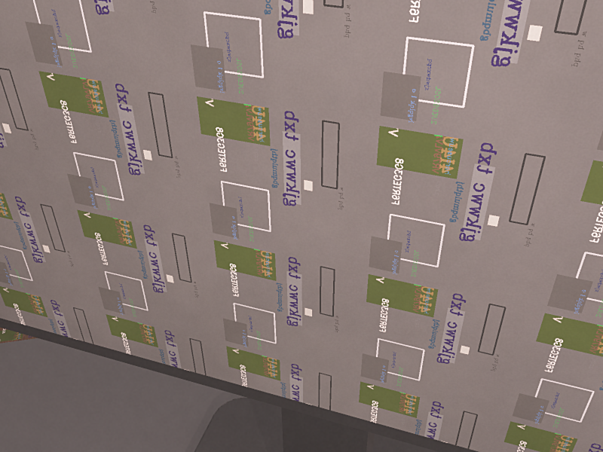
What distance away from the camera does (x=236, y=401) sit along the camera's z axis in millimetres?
550

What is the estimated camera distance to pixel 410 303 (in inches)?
12.04

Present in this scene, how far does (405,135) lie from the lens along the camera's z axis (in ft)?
0.832

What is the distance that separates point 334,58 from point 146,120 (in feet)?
0.310

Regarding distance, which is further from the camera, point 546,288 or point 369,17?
point 546,288

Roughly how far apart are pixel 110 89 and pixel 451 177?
150mm

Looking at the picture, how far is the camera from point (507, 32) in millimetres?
218

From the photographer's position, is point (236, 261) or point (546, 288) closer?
point (546, 288)

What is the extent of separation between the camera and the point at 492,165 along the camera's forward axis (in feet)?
0.818

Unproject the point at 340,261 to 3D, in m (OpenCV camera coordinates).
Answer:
(0.018, 0.016, 0.304)

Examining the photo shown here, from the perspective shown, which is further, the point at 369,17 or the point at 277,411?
the point at 277,411

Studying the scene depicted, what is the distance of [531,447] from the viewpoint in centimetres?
33.9

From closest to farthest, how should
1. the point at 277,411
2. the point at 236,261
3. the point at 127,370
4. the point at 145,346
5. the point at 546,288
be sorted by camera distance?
the point at 546,288, the point at 236,261, the point at 145,346, the point at 277,411, the point at 127,370

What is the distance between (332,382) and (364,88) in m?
0.177

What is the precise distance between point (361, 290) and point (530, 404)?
0.100m

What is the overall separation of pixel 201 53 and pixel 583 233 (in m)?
0.164

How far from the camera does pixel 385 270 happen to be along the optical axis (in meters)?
0.298

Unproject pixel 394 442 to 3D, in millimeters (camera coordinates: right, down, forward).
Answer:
(73, 170, 518)

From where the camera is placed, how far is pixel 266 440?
0.521 m

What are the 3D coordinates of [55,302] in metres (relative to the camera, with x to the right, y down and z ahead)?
(-0.149, 0.046, 0.402)

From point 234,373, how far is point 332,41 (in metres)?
0.216

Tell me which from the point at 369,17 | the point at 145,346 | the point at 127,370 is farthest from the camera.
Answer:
the point at 127,370

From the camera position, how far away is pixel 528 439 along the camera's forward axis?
33.6cm
